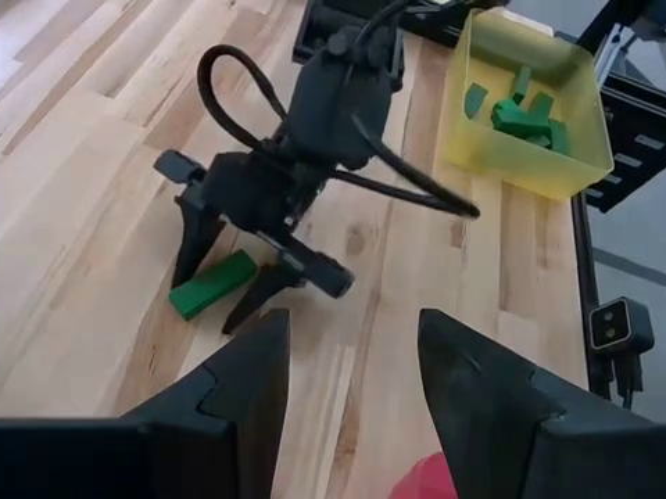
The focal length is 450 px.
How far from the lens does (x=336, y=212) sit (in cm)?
46.3

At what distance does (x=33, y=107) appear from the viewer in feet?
1.424

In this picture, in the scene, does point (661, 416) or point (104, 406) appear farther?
point (661, 416)

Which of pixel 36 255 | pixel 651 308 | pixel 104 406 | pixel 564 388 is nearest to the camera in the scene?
pixel 564 388

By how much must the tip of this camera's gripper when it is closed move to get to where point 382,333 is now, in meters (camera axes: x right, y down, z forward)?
(0.038, 0.056, 0.296)

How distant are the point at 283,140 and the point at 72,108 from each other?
0.854 ft

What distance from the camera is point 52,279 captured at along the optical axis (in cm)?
35.3

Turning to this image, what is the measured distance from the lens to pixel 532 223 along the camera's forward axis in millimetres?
530

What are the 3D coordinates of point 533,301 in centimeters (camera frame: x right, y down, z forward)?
(20.7, 5.4, 47.0)

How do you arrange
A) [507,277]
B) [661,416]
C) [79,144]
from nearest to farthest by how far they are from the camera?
[79,144]
[507,277]
[661,416]

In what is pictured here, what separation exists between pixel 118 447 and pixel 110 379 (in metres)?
0.339

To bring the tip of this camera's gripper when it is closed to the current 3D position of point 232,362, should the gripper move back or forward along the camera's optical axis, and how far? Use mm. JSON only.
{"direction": "back", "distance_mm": 34}

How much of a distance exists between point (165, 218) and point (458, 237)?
0.300m

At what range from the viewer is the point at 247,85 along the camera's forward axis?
529 mm

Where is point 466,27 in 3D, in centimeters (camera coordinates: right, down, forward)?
(18.0, -30.0, 61.0)

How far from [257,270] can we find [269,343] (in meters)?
0.324

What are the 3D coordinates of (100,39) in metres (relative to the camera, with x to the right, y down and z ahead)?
(-0.268, -0.242, 0.506)

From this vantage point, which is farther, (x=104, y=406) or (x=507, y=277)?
(x=507, y=277)

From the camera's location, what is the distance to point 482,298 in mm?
455

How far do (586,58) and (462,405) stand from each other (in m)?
0.717

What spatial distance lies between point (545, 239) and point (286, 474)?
38.4 cm

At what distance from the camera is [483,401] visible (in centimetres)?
7.4

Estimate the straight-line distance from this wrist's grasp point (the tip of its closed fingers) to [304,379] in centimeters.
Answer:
27.2

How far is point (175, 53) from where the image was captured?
1.724ft

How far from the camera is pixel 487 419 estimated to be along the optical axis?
0.241 feet

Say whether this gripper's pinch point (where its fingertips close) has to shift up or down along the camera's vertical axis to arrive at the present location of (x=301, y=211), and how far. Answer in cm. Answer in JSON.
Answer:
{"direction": "up", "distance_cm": 5.1}
